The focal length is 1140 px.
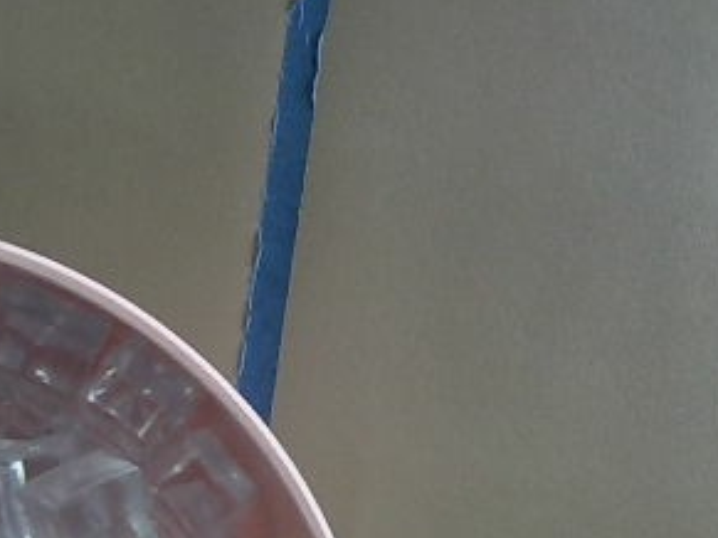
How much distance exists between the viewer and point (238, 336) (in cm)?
30.6

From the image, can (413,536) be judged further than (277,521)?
Yes

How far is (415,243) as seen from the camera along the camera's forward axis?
0.31 metres

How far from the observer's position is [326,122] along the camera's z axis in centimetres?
30.7

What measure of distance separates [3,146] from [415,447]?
0.14m

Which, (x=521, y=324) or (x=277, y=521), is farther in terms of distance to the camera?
(x=521, y=324)

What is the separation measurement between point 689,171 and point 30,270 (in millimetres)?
187

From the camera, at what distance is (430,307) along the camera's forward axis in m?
0.31

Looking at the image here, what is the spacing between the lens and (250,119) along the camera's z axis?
306 millimetres

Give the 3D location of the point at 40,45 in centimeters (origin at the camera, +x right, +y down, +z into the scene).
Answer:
(-8.4, -5.9, 30.1)

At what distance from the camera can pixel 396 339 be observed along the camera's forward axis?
310 millimetres

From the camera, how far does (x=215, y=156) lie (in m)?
0.30

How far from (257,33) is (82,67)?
4.7cm

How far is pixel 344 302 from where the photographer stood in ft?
1.01

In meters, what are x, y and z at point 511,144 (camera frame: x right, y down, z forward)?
(0.040, -0.033, 0.312)

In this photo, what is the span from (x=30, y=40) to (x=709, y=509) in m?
0.22

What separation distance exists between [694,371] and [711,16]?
3.73 inches

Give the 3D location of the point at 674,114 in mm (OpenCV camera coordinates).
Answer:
(84, -41, 316)

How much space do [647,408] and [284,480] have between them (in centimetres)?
14.2

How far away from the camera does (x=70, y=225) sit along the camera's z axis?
30.1cm
